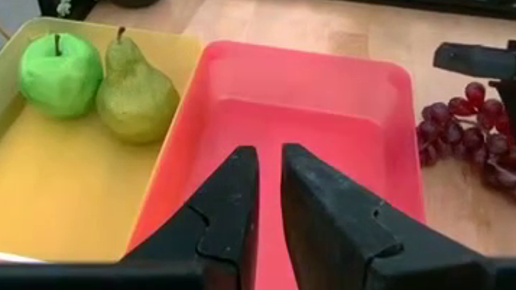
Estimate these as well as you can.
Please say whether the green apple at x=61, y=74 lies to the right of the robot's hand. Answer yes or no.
no
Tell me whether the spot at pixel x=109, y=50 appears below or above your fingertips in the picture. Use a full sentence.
In the picture, the spot at pixel x=109, y=50 is above the fingertips.
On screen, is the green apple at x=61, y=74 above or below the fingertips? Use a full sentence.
The green apple at x=61, y=74 appears above the fingertips in the shot.
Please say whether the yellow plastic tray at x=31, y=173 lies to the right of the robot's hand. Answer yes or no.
no
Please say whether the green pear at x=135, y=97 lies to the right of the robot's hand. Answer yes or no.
no
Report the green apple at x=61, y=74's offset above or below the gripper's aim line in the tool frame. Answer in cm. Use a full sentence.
The up/down offset of the green apple at x=61, y=74 from the tool axis, in the end effector's frame, is 8.2 cm down.
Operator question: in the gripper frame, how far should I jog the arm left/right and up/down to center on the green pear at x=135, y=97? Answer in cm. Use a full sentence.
To line the gripper up with the green pear at x=135, y=97 in its own frame, it should move 8.6 cm to the left and 9.7 cm down.
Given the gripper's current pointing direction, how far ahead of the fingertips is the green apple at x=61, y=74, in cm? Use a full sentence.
Ignoring sideways offset, the green apple at x=61, y=74 is ahead of the fingertips along the gripper's axis by 29.3 cm.
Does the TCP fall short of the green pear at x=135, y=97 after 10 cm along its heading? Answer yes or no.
yes
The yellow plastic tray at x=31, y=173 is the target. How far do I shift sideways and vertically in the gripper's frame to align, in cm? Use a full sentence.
In the end effector's frame, pointing the fingers straight at the yellow plastic tray at x=31, y=173 calls for a shift of 17.8 cm to the left and 16.3 cm down.
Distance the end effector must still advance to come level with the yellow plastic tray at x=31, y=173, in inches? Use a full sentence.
Along where the gripper points, the separation between its tips and the yellow plastic tray at x=31, y=173 is 10.2 in.
